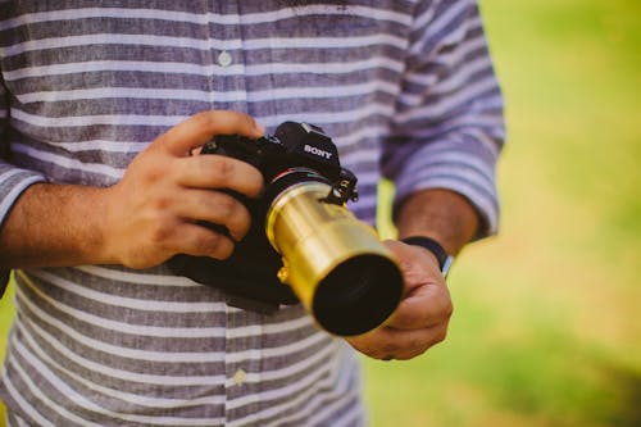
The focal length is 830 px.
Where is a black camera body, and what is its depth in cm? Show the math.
Position in the image: (278, 176)
Edge pixels: (228, 301), (310, 125)
Span in pixels = sqrt((310 - 228)^2 + (301 - 125)^2) = 194 px
Physical span ≈ 15.2 cm
Depth = focal length * physical span / span in pixels = 830 * 15.2 / 194 = 65.0 cm
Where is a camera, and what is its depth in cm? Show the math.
Position in the image: (303, 237)
Edge pixels: (236, 135), (359, 332)
Span in pixels = sqrt((359 - 236)^2 + (332 - 135)^2) = 232 px
Physical span ≈ 16.3 cm
Depth = focal length * physical span / span in pixels = 830 * 16.3 / 232 = 58.3 cm
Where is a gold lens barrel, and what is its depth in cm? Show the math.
Position in the image: (332, 260)
Edge pixels: (282, 192), (380, 323)
Span in pixels = sqrt((380 - 282)^2 + (323 - 192)^2) = 164 px
Physical span ≈ 11.0 cm
Depth = focal length * physical span / span in pixels = 830 * 11.0 / 164 = 55.7 cm
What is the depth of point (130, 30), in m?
0.673
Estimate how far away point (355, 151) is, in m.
0.779
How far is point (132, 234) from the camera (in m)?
0.625
